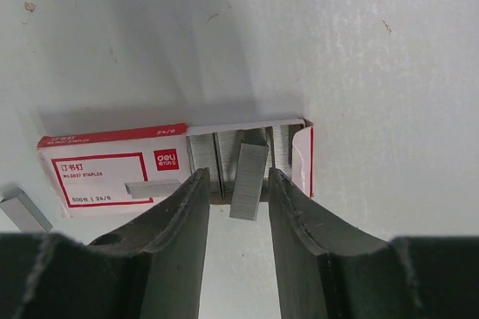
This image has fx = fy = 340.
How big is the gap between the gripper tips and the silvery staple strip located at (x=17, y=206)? 4.6 in
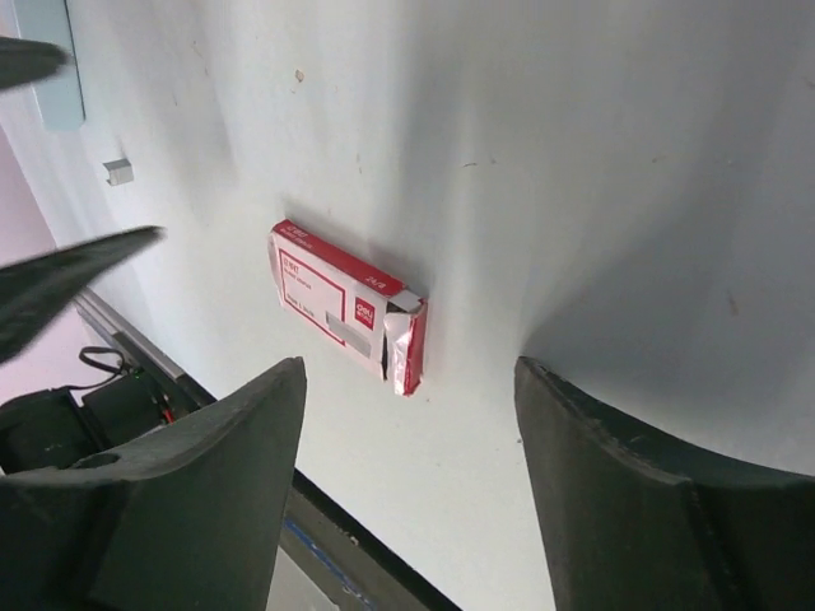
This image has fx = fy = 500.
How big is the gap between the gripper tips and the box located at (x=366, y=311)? 1.4 in
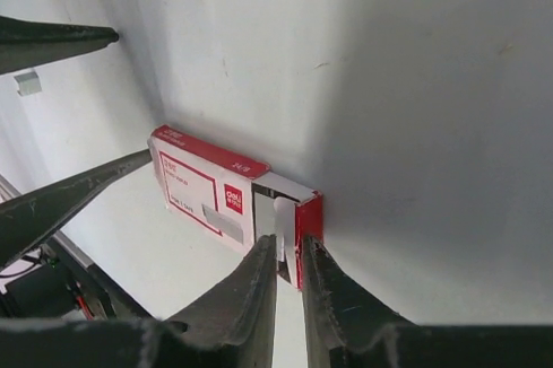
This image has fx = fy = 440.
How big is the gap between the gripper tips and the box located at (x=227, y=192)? 1.3 in
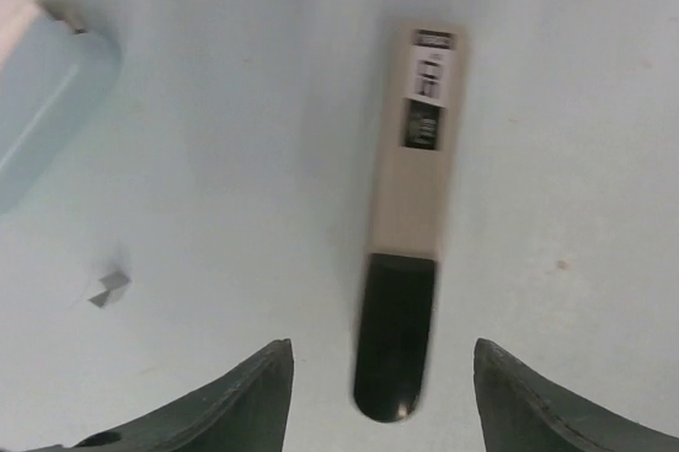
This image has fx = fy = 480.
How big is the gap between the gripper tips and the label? 3.7 in
